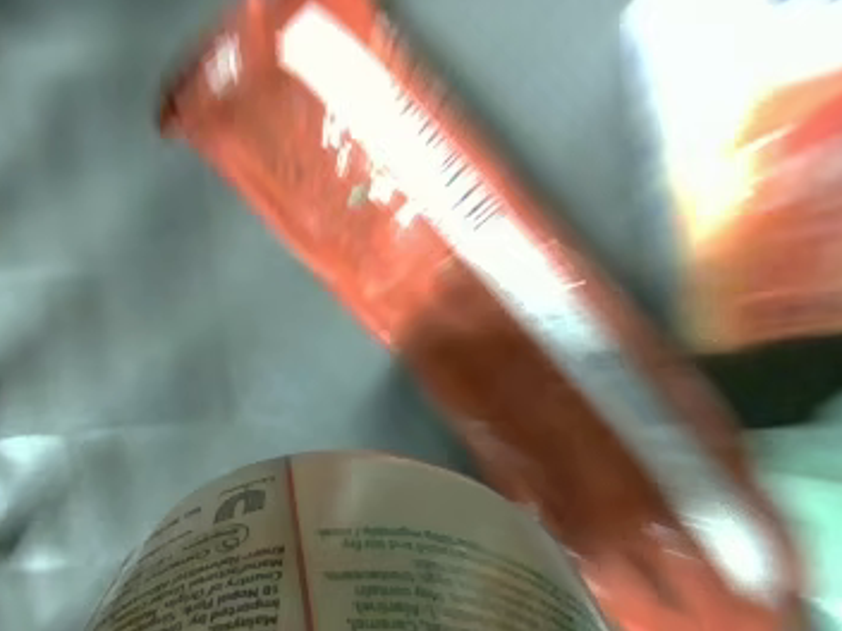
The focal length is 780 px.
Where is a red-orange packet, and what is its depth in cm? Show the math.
Location: (304, 103)
Edges: (438, 402), (590, 263)
Size in the image = sqrt((590 - 438)**2 + (402 - 263)**2) = 206 px
Physical size ~ 4.1 cm
Depth = focal length * physical size / size in the image = 780 * 4.1 / 206 = 15.5 cm
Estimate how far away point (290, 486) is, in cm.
9.1
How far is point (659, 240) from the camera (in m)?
0.161
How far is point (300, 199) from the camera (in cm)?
15.6
